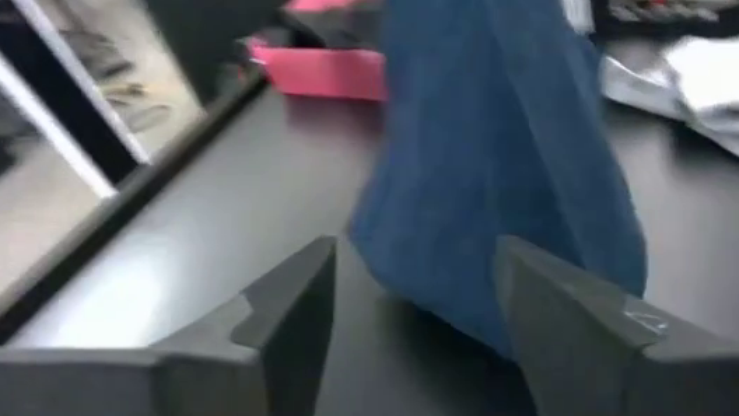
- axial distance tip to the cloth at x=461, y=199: 10.3 cm
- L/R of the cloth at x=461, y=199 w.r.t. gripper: right
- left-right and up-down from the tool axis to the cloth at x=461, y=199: right: 3.0 cm, then down: 2.9 cm
